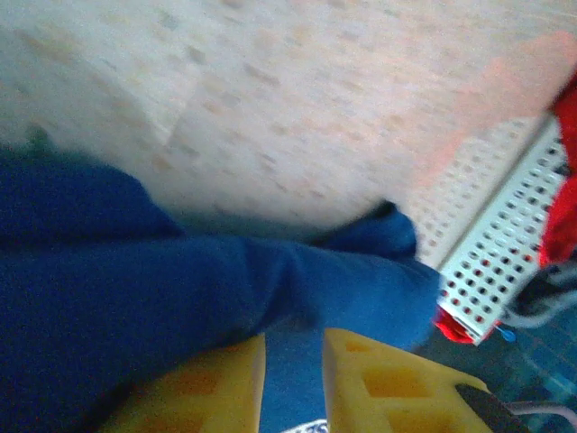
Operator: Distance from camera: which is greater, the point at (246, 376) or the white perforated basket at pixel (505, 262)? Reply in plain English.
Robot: Measured from the camera, the farther of the point at (246, 376) and the white perforated basket at pixel (505, 262) is the white perforated basket at pixel (505, 262).
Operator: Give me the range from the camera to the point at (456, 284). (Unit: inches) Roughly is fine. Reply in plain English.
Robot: The camera is separated from the point at (456, 284) by 17 in.
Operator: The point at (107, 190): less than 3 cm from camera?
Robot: no
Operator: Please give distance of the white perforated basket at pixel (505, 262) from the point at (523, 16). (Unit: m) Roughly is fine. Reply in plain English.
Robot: From the white perforated basket at pixel (505, 262) to the point at (523, 16) it is 0.32 m.
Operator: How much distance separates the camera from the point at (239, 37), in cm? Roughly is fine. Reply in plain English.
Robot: The point at (239, 37) sits 7 cm from the camera.
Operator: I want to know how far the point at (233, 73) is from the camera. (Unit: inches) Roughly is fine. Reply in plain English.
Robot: The point at (233, 73) is at a depth of 3 in.
